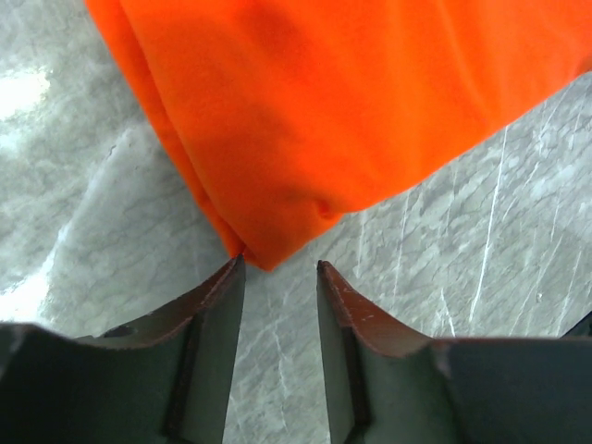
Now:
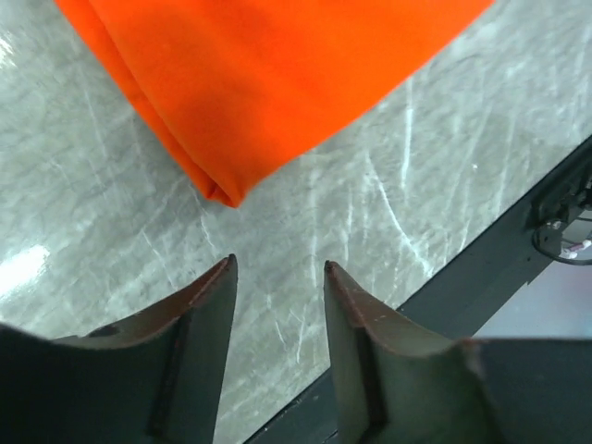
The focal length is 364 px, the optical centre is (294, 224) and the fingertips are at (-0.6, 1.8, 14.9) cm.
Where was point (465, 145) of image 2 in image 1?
[534, 276]
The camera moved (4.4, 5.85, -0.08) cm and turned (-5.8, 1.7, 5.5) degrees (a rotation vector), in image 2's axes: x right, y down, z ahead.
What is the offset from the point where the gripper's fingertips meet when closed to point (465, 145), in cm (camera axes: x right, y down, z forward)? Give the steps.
Same point in image 1: (534, 276)
Lens distortion: small
Without the rotation = (534, 276) rotated by (5.8, -1.7, -5.5) degrees = (519, 216)
Disparity in y = 216 - 145 = 71 px
Pixels from centre = 216 - 224 = -8 px
Depth = (focal length × move down - pixels from centre × move ahead) / disparity = (364 × 5.85 - (-8) × (-0.08)) / 71 = (2129.4 - 0.64) / 71 = 2128.76 / 71 = 30.0 cm
Right of the camera ≈ 14.3 cm
Down from the camera ≈ -6.6 cm
From the fingertips = (right, down, depth) - fingertips = (14.3, -6.6, 30.0) - (-0.6, 1.8, 14.9) = (14.9, -8.4, 15.1) cm
Would the fingertips close on that exact spot? no
